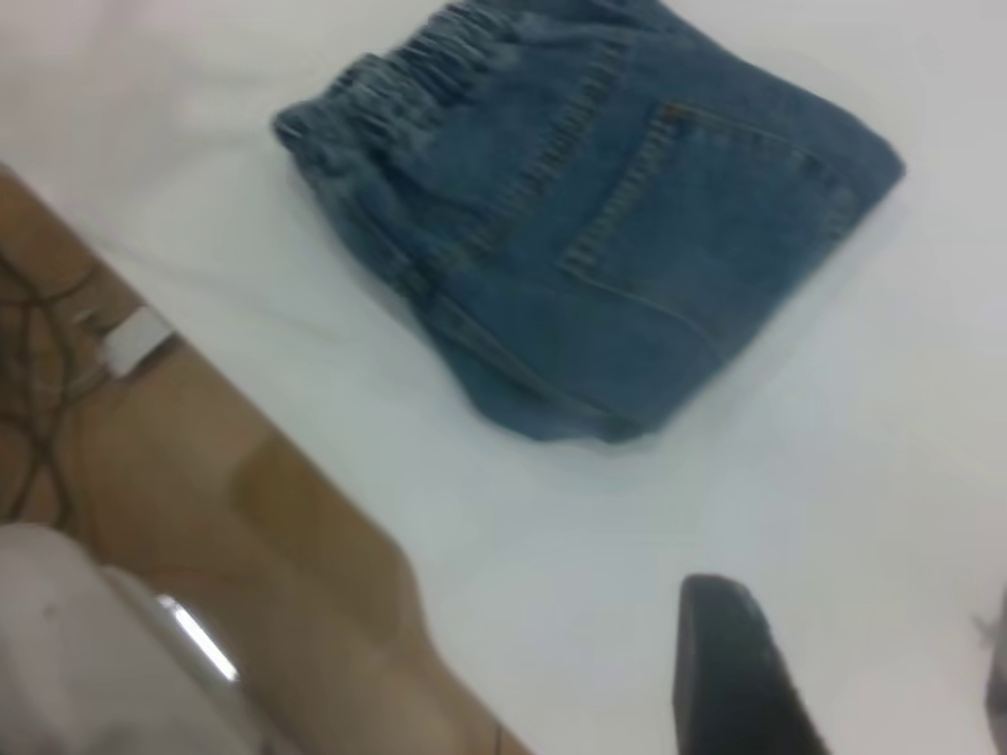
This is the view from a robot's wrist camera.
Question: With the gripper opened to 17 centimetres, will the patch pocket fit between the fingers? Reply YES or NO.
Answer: YES

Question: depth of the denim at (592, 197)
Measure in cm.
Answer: 51.9 centimetres

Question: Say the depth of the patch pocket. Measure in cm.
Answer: 51.6 centimetres

